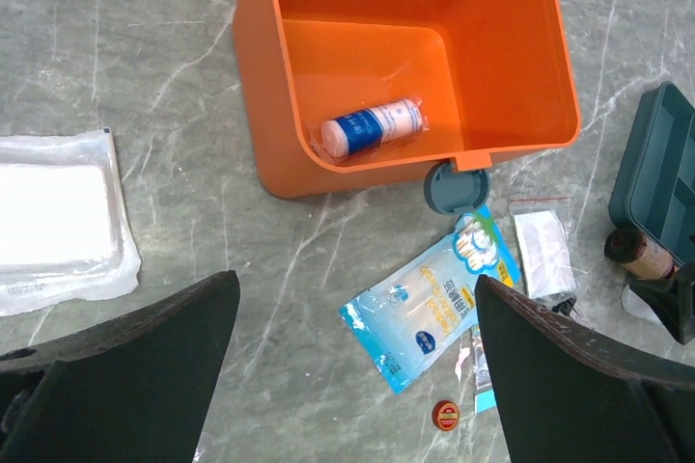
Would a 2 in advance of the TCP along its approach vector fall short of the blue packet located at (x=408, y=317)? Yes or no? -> yes
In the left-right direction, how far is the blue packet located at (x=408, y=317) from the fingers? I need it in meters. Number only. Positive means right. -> 0.037
